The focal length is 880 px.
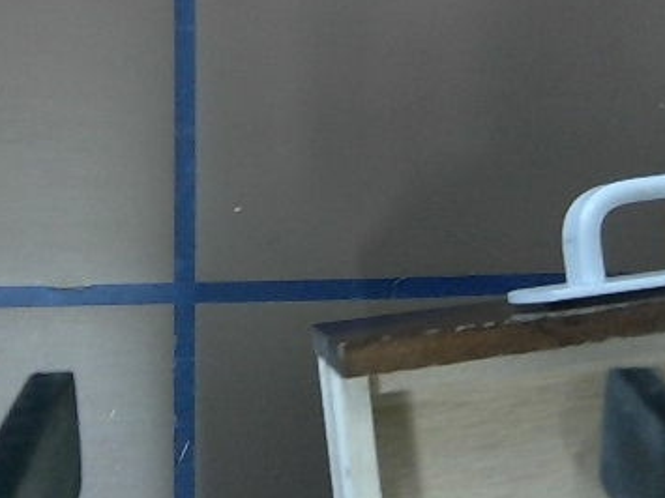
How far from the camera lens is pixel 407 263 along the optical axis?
41.5 centimetres

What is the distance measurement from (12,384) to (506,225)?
0.790ft

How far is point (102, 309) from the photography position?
15.79 inches

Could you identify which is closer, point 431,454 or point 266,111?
point 431,454

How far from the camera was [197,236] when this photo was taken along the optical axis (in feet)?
1.319

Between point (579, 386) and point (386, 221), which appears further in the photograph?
point (386, 221)

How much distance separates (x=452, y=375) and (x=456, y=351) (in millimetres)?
71

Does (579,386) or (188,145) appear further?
(188,145)

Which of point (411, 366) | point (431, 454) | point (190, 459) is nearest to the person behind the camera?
point (411, 366)

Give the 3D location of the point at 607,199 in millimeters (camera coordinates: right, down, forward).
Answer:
(87, -16, 284)

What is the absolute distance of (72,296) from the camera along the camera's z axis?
399 mm

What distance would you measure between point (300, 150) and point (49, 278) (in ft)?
0.423

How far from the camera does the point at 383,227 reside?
412 millimetres

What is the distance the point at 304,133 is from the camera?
402 mm

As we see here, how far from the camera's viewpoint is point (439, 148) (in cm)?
41.0

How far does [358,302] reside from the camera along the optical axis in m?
0.415

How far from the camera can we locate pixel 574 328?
0.250 meters

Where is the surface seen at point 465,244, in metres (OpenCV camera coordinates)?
(0.062, -0.003, 0.417)

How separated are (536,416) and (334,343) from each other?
0.098 m

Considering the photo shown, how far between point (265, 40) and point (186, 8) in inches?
1.52

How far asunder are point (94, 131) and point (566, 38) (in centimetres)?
22.3

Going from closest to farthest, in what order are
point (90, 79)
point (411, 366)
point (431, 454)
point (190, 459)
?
1. point (411, 366)
2. point (431, 454)
3. point (90, 79)
4. point (190, 459)

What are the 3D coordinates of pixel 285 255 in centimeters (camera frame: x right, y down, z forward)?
(-2.2, 0.3, 40.8)
